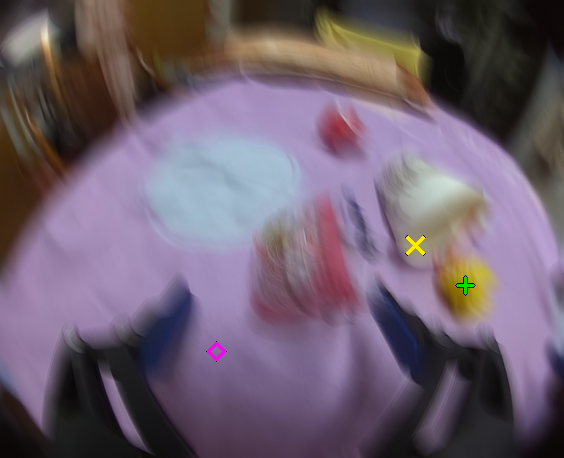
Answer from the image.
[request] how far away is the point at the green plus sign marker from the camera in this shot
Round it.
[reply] 11 cm
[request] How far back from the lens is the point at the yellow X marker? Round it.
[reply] 14 cm
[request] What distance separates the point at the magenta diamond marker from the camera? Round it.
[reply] 10 cm
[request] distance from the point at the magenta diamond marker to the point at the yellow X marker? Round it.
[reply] 15 cm
